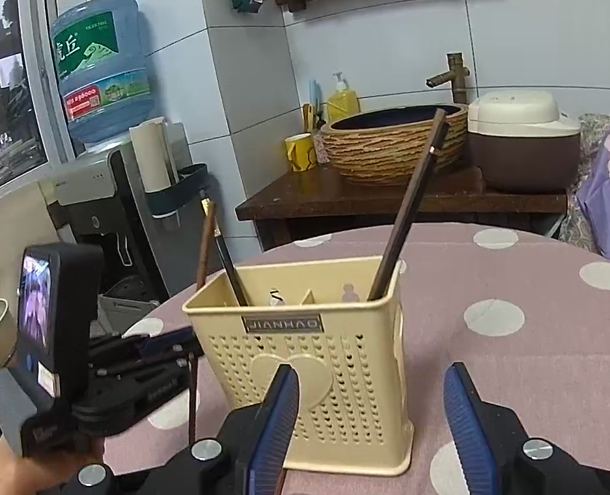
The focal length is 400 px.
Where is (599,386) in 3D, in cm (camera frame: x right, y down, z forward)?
(26.3, 12.6, 27.4)

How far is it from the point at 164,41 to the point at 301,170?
1.906 ft

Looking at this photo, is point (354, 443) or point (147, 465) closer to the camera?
point (354, 443)

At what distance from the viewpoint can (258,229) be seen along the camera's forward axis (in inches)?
44.16

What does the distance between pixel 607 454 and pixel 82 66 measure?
1194 millimetres

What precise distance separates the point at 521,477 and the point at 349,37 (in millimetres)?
1299

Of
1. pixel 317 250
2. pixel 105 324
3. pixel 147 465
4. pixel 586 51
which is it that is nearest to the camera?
pixel 147 465

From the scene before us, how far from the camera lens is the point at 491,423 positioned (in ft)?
0.28

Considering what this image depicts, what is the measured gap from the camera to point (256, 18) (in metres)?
1.08

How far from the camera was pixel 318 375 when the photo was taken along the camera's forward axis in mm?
246

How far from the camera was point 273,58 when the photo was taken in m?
1.17

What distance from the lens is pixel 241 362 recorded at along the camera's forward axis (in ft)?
0.86

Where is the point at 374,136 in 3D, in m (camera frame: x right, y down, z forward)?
(0.143, -0.237, 0.824)

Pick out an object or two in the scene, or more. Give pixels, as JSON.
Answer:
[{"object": "utensil basket", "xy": [306, 366]}]

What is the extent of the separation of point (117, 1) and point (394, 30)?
80.5 centimetres

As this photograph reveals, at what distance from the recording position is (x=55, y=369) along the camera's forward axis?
0.571 ft

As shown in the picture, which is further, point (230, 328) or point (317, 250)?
point (317, 250)

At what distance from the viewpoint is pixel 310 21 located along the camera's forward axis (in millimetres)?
1172
